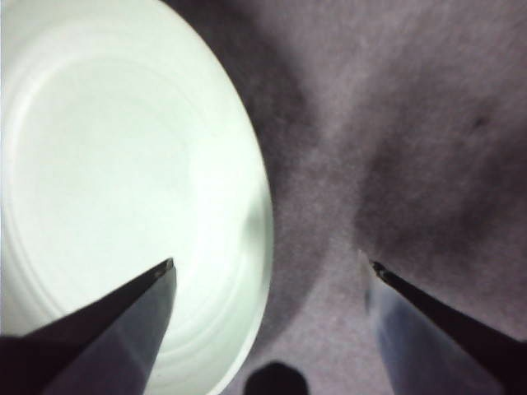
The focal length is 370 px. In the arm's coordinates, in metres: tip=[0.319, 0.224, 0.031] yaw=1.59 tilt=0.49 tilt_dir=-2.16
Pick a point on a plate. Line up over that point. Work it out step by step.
Plate: at (132, 164)
Where the gripper would land: (269, 267)
Gap right in the image ≈ -0.074 m
Gap up in the image ≈ 0.036 m
Image right, in the arm's axes = (cos(yaw), sin(yaw)) = (cos(1.59), sin(1.59)) = (-0.019, 1.000)
Image up, in the arm's axes = (-sin(yaw), cos(yaw)) = (-1.000, -0.019)
Move = gap right · image right + gap up · image up = -0.074 · (-0.019, 1.000) + 0.036 · (-1.000, -0.019) = (-0.035, -0.075) m
Target = tip + move = (0.319, 0.224) + (-0.035, -0.075) = (0.284, 0.149) m
Length of the move = √((-0.035)² + (-0.075)²) = 0.083 m
Lined up already (within 0.02 m)? 0.083 ≥ 0.02, so no
